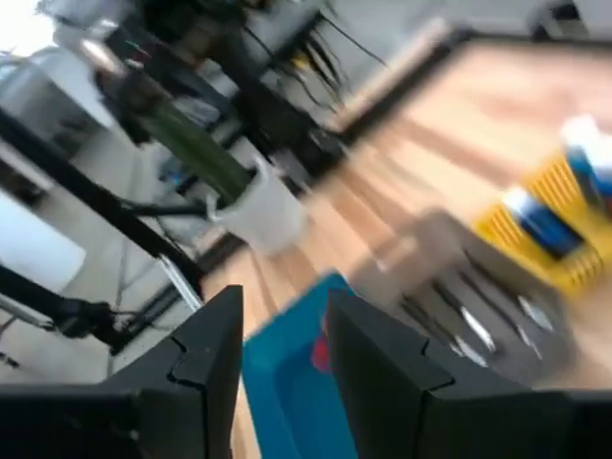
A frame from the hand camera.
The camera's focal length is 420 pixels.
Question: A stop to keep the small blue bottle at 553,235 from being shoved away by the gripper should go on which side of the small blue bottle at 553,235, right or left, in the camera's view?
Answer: right

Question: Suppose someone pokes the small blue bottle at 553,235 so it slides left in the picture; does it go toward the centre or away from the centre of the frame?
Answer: toward the centre

